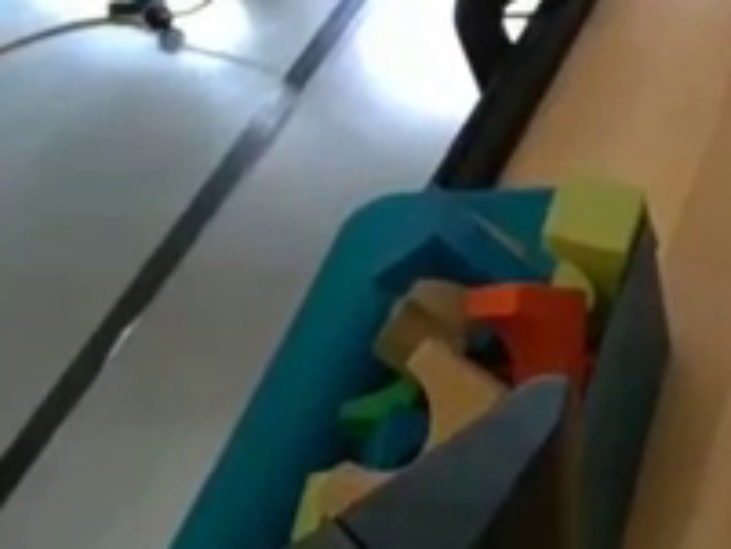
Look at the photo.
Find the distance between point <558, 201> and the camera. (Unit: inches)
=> ~15.8 in.
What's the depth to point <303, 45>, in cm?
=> ~265.3 cm.
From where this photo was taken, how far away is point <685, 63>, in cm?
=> ~56.9 cm.
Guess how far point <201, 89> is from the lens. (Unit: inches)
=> ~105.8 in.
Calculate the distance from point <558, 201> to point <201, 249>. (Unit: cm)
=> ~190.0 cm.
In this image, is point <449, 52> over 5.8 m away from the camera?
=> No.
